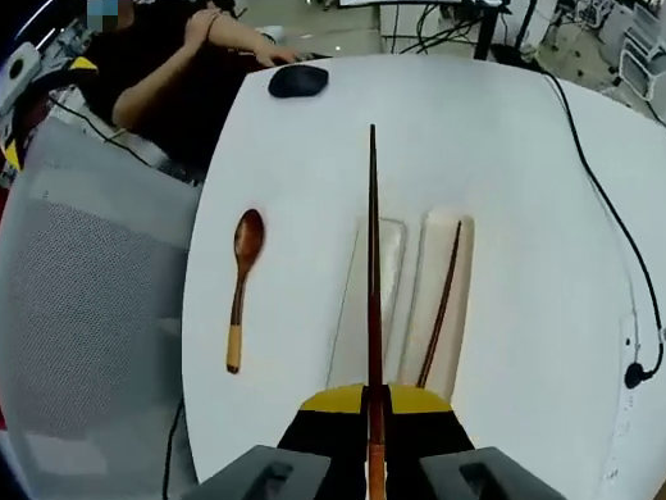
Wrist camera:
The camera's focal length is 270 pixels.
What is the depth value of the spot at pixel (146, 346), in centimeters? 28.1 centimetres.
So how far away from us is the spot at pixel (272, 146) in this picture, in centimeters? 34.4 centimetres.
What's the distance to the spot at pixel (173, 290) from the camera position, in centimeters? 32.6 centimetres.
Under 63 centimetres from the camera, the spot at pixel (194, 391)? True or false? True.
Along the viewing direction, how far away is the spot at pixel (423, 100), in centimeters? 32.5 centimetres.
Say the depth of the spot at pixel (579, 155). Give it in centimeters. 25.6 centimetres.
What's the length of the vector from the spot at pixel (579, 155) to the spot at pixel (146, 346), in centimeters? 66.5 centimetres.
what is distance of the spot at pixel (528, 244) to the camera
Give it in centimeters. 24.2 centimetres.
